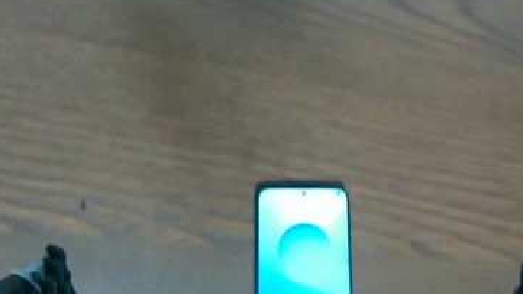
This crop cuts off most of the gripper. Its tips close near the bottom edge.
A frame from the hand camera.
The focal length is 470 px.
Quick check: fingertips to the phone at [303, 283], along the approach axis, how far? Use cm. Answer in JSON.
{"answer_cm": 19.4}
